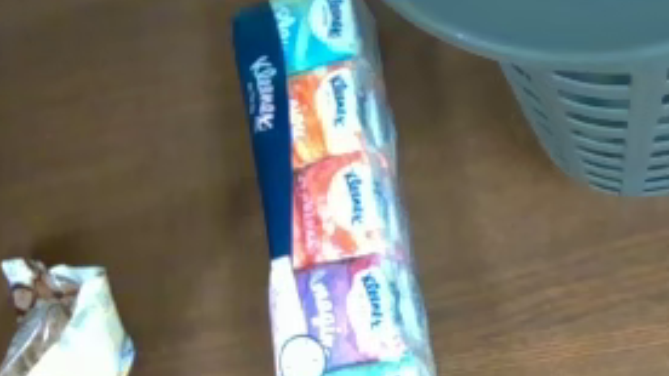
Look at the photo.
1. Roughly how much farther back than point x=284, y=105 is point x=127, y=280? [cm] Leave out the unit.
6.9
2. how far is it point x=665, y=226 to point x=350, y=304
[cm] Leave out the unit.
17.6
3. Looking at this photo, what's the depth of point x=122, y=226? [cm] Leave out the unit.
51.7
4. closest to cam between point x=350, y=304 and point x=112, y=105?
point x=350, y=304
